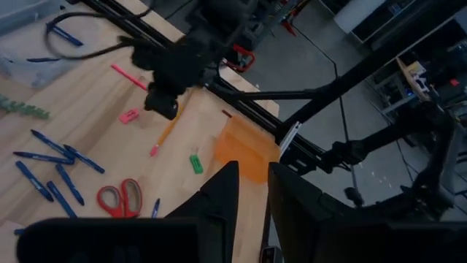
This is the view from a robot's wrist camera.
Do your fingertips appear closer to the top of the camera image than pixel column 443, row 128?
no
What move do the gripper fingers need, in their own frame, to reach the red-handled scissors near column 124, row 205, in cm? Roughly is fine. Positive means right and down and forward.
[-22, 23, 28]
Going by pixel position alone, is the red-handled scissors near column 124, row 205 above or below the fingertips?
below
